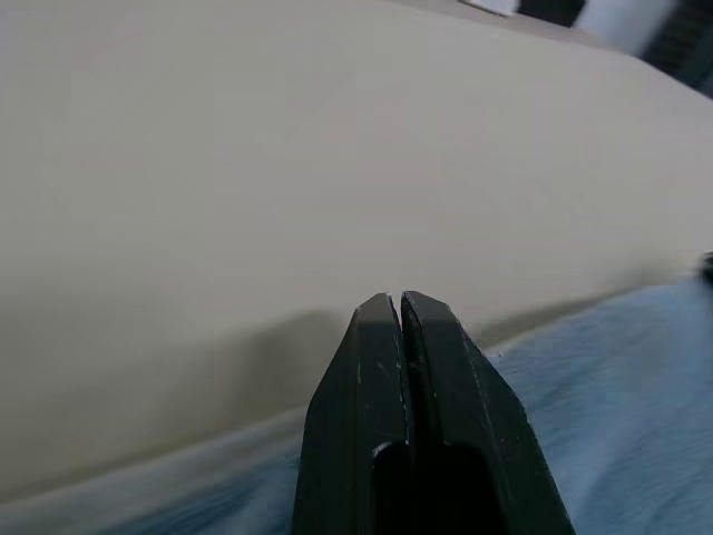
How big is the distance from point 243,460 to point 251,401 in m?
0.015

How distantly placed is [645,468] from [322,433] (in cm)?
8.9

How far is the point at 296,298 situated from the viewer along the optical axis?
0.393 feet

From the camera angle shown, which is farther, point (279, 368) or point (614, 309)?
point (614, 309)

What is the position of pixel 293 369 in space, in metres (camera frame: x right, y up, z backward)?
(-0.015, -0.024, -0.104)

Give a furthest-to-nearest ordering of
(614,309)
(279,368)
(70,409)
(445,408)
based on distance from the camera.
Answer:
(614,309) > (279,368) > (70,409) > (445,408)

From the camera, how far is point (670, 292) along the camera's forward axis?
15.4cm

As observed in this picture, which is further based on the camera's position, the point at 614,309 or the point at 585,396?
the point at 614,309

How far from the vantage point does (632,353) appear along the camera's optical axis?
0.122 m

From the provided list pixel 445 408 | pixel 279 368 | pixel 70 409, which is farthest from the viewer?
pixel 279 368

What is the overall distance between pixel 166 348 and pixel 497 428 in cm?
7.3

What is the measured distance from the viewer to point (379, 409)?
61 millimetres

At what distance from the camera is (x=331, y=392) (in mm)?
66

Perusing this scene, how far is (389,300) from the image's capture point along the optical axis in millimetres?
99

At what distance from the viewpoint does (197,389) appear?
0.093m

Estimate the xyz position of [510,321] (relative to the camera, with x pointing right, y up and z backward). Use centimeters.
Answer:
(4.3, -1.5, -12.1)

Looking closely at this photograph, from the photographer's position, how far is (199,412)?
8.8cm

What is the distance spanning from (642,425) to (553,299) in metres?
0.046

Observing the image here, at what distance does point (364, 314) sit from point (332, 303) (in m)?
0.035

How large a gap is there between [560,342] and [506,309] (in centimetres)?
1.8

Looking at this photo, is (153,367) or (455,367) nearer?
(455,367)

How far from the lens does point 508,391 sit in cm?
6.7

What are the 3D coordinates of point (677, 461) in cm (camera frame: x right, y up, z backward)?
(8.0, -4.8, -10.7)
